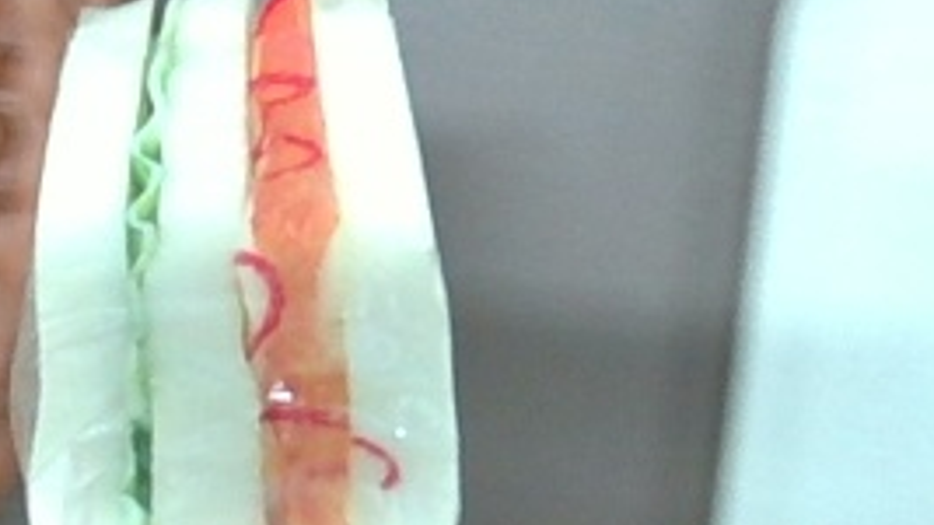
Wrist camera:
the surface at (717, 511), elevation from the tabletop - 0.0 inches
